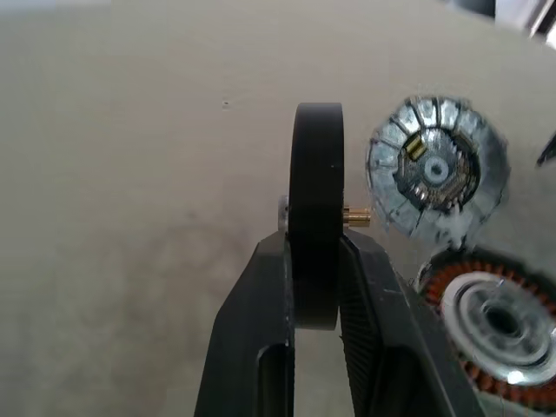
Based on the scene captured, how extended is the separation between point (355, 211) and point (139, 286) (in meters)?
0.139

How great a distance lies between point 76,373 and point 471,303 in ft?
0.660

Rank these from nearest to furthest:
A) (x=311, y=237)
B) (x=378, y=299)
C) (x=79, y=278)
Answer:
1. (x=378, y=299)
2. (x=311, y=237)
3. (x=79, y=278)

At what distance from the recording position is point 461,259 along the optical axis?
19.3 centimetres

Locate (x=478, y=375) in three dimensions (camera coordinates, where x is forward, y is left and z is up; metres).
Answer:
(0.152, -0.091, -0.074)

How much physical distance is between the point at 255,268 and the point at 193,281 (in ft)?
0.443

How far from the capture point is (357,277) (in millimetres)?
71

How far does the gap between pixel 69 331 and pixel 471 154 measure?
9.02 inches

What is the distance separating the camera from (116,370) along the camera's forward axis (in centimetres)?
16.3

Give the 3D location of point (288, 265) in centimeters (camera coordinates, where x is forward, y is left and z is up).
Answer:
(7.6, -0.2, -1.2)

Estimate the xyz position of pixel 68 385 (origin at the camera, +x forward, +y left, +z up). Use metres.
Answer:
(0.158, 0.100, -0.082)

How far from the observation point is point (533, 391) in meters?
0.149

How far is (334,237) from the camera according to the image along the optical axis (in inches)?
3.41

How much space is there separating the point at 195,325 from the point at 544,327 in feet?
0.589

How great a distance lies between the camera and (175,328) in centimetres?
17.8

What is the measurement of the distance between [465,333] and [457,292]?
23 millimetres

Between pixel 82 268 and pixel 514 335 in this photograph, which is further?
pixel 82 268

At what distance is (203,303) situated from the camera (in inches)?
7.45

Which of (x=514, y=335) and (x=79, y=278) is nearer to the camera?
(x=514, y=335)

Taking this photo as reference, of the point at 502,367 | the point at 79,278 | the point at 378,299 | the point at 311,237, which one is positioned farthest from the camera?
the point at 79,278

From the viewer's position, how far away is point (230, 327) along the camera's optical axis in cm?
6.2

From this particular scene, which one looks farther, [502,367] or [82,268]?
[82,268]

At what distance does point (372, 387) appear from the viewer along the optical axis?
6.3 centimetres
